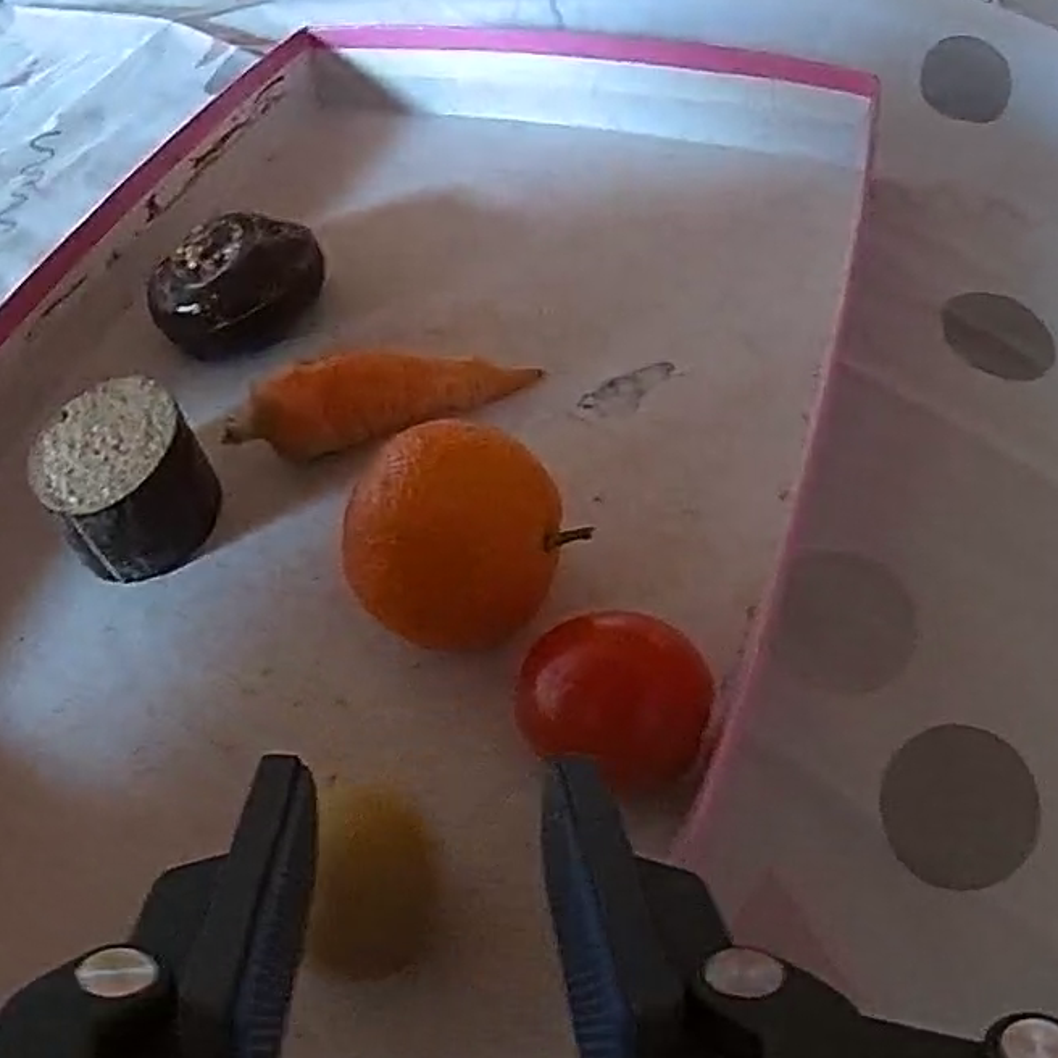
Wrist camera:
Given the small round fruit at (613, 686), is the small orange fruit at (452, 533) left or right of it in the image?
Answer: left
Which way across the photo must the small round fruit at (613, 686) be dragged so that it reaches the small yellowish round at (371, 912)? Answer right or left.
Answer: left
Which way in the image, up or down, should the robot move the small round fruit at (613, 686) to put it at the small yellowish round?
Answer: down
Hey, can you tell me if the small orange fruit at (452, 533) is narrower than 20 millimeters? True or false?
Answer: false
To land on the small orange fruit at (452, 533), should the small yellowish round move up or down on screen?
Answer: up
